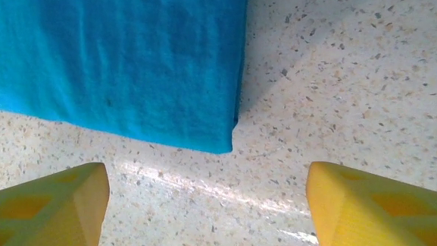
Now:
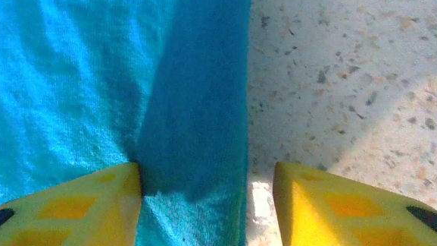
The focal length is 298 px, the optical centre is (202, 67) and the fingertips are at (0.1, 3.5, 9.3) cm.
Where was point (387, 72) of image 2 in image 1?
[321, 18]
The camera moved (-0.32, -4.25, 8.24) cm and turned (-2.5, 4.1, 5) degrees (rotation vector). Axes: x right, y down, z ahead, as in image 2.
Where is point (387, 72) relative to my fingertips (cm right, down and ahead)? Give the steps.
Match in image 1: (321, 18)
Lens distortion: small
With the camera's turn undone = (321, 18) rotated by (2.5, -4.1, -5) degrees = (293, -3)
Disparity in x = 293 - 387 = -94 px
Pixels from centre = 293 - 202 = 91 px
Depth = (focal length * move right - pixels from centre * move ahead) / disparity = (298 * (-0.32) - 91 * 8.24) / (-94) = (-95.36 - 749.84) / (-94) = -845.2 / (-94) = 9.0 cm
Right of the camera = (x - centre x) * depth / focal length = (387 - 202) * 9.0 / 298 = 5.6 cm
Down from the camera = (y - centre y) * depth / focal length = (72 - 67) * 9.0 / 298 = 0.2 cm
From the fingertips = (right, down, depth) - fingertips = (5.6, 0.2, 9.0) - (0.1, 3.5, 9.3) = (5.5, -3.3, -0.3) cm
If I closed now, would that point be between the fingertips? no
